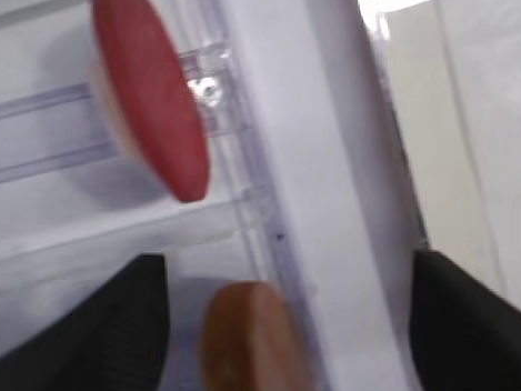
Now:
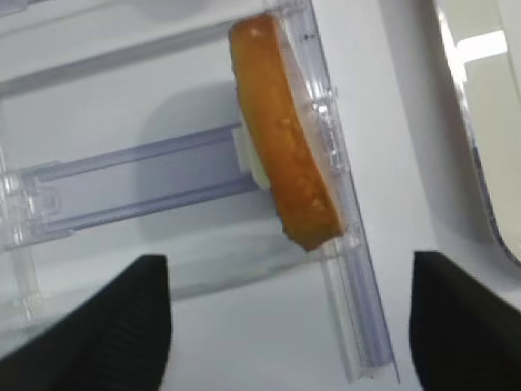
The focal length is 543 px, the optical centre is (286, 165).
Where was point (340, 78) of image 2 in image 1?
[315, 277]
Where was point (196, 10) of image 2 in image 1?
[155, 202]
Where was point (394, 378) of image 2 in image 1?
out of view
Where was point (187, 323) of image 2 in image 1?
out of view
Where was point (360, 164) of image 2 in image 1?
[337, 366]
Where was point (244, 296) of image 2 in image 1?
out of view
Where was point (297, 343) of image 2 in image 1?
out of view
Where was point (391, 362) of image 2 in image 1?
out of view
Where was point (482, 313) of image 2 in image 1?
on the gripper
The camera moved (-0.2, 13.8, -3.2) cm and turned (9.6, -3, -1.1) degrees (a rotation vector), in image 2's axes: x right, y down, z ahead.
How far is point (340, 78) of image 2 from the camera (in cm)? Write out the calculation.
Match in image 1: (315, 277)
Lens distortion: small
With the camera's turn undone = (315, 277) rotated by (-9.6, 3, 1.1) degrees = (343, 378)
Parallax in y = 378 - 78 = 300 px
Pixels from centre = 378 - 165 = 213 px
Depth = (focal length · move down - pixels from centre · move ahead) / parallax = (543 · 13.8 - 213 · (-3.2)) / 300 = (7493.4 - (-681.6)) / 300 = 8175 / 300 = 27.2 cm
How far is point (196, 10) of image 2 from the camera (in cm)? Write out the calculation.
Match in image 1: (155, 202)
Lens distortion: small
With the camera's turn undone = (155, 202) rotated by (-9.6, 3, 1.1) degrees = (180, 292)
Parallax in y = 292 - 10 = 282 px
Pixels from centre = 292 - 165 = 127 px
Depth = (focal length · move down - pixels from centre · move ahead) / parallax = (543 · 13.8 - 127 · (-3.2)) / 282 = (7493.4 - (-406.4)) / 282 = 7899.8 / 282 = 28.0 cm
